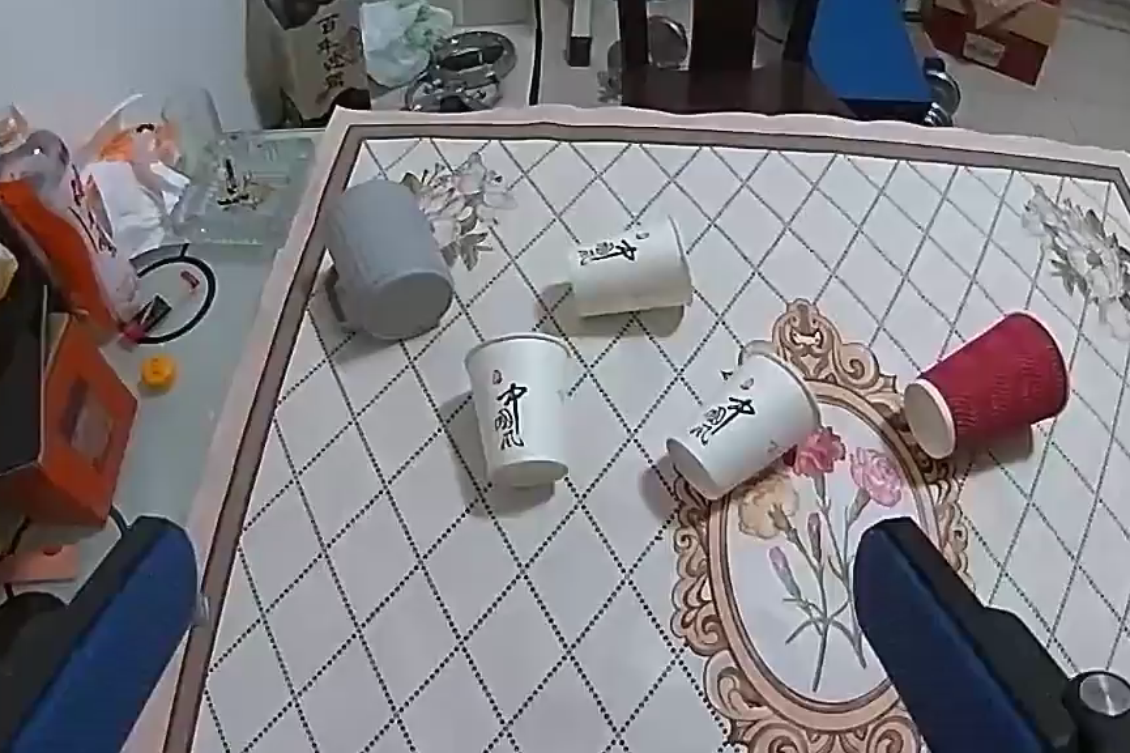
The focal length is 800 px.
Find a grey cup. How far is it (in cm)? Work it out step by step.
Location: (393, 289)
Opposite edges: (355, 185), (408, 336)
Span in the image = √((408 − 355)² + (336 − 185)²) = 160 px
Physical span ≈ 13.1 cm
Depth = focal length × physical span / span in the image = 800 × 13.1 / 160 = 65.5 cm
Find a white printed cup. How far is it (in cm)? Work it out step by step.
Location: (516, 378)
Opposite edges: (516, 334), (528, 487)
Span in the image = √((528 − 516)² + (487 − 334)²) = 153 px
Physical span ≈ 10.6 cm
Depth = focal length × physical span / span in the image = 800 × 10.6 / 153 = 55.4 cm
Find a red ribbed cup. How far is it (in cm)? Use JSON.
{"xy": [1003, 383], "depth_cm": 50.4}
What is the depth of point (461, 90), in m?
1.38
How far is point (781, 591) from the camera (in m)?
0.50
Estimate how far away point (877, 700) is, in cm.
43.8
